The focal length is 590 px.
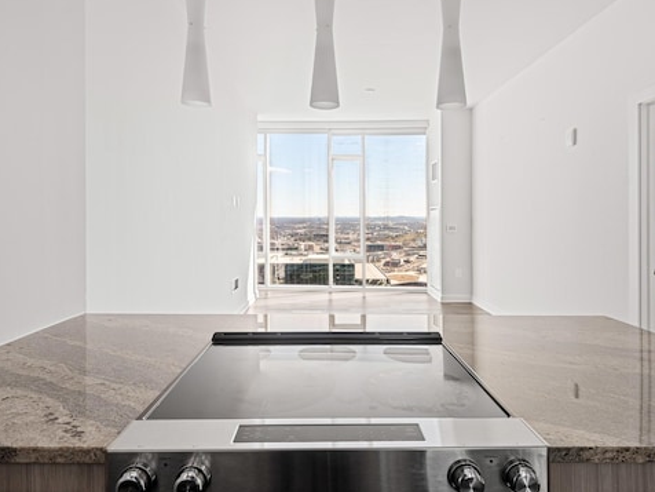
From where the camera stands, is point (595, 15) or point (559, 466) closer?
point (559, 466)

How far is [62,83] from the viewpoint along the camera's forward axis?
1.95m

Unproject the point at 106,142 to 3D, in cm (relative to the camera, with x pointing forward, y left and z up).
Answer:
(244, 92, 43)

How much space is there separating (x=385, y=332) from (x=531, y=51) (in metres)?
4.15

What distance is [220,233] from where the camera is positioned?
17.8 feet

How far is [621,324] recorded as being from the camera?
183cm

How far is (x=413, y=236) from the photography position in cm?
891

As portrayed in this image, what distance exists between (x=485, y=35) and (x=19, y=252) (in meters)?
3.84

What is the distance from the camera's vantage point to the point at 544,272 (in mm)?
5189

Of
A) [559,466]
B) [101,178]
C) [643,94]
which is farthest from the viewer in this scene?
[643,94]

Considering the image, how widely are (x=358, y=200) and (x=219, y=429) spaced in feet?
26.5

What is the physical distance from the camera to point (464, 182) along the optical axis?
7755 millimetres

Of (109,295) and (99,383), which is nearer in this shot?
(99,383)

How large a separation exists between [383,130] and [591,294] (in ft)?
16.5

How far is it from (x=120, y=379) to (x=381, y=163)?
309 inches

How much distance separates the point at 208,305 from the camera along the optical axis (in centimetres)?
481

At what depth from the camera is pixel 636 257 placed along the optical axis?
3569 millimetres

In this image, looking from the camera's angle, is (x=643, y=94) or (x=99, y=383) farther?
(x=643, y=94)

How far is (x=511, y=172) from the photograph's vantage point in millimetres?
6072

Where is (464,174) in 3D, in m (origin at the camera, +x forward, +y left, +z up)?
(7.75, -1.82, 0.95)

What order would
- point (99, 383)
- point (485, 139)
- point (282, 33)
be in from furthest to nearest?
1. point (485, 139)
2. point (282, 33)
3. point (99, 383)

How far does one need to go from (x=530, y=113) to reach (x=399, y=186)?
3.47 m

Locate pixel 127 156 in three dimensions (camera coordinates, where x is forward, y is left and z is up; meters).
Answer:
(2.76, 0.94, 0.42)
